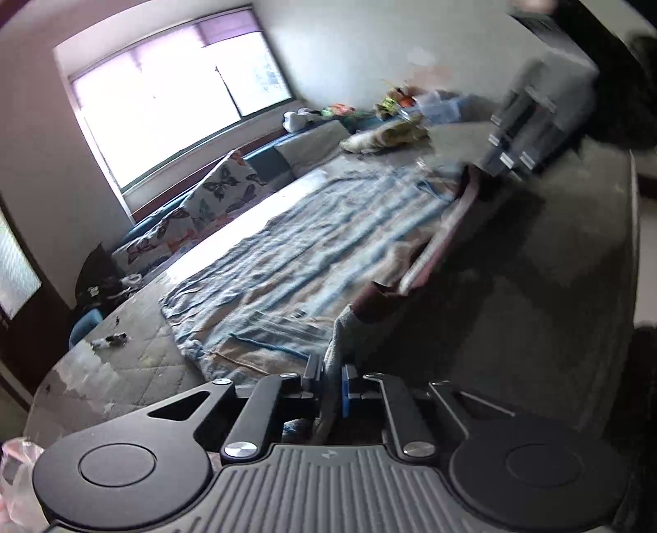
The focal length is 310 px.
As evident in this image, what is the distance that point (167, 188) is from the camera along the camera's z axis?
2.332 metres

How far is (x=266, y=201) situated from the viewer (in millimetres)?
657

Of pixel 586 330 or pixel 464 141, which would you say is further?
pixel 464 141

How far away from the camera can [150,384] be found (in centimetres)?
25.9

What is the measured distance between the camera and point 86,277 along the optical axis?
148.5cm

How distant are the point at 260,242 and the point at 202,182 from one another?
66.65 inches

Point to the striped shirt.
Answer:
(287,263)

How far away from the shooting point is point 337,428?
0.480 ft

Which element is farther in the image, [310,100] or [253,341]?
[310,100]

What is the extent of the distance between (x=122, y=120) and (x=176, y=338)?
9.683 feet

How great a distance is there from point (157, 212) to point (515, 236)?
2.102 metres

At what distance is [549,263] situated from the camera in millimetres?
182

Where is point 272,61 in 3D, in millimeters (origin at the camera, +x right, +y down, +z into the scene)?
(-645, -2499, 2642)

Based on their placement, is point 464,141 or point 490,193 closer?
point 490,193

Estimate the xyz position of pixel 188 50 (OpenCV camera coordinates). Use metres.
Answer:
(-1.431, -2.377, 2.099)

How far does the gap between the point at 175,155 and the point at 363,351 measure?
2966mm

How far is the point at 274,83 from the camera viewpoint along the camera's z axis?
2.748m

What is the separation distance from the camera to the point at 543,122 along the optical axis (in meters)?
0.150
